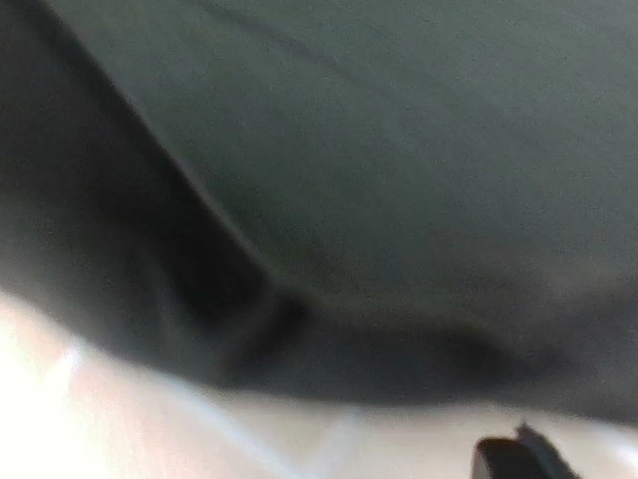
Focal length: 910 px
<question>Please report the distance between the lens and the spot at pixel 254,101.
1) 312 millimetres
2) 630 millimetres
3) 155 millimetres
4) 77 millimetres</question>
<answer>3)</answer>
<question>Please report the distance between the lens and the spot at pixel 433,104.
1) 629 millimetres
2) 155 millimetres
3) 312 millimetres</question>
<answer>2)</answer>
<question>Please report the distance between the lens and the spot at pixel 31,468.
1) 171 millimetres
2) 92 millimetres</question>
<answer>1)</answer>
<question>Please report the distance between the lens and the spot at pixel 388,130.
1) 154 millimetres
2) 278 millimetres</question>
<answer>1)</answer>
